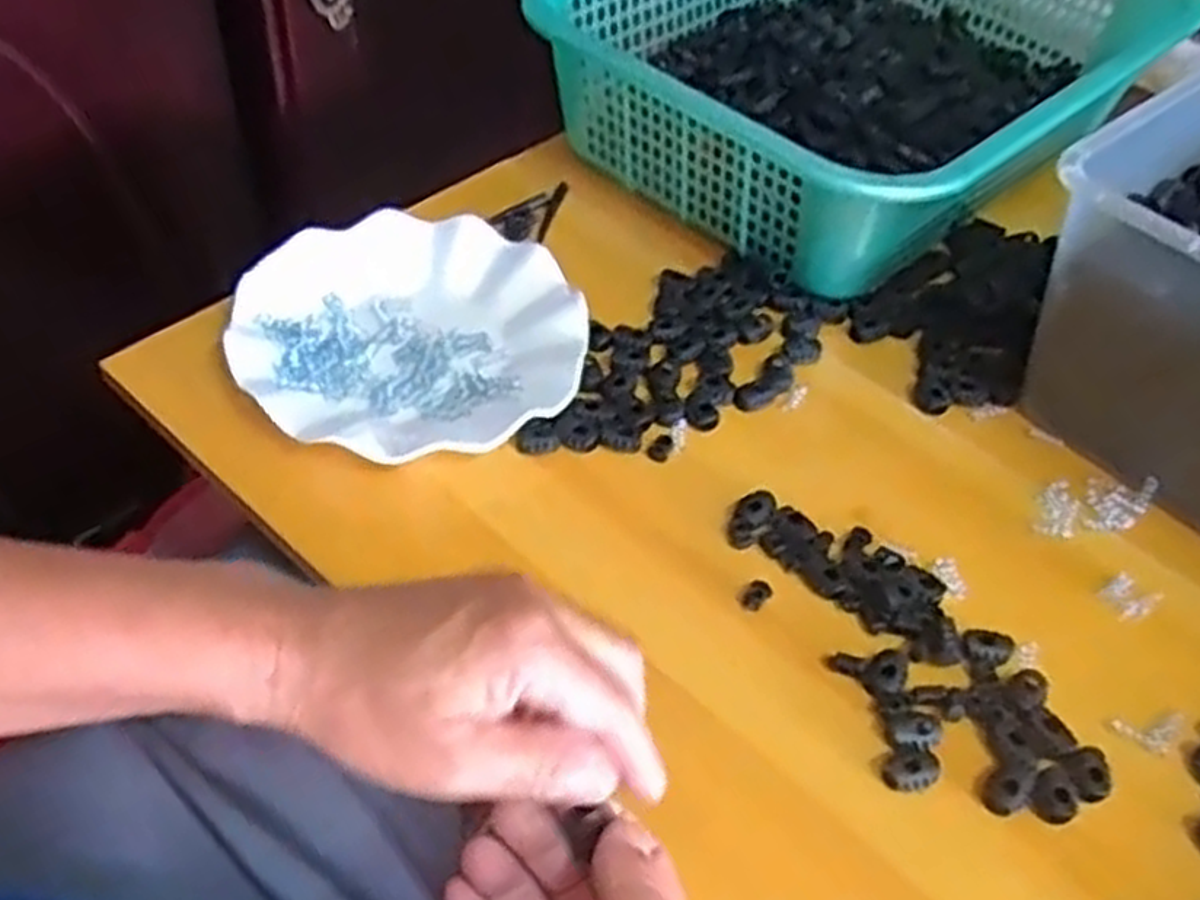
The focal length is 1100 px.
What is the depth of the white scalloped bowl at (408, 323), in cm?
59.3
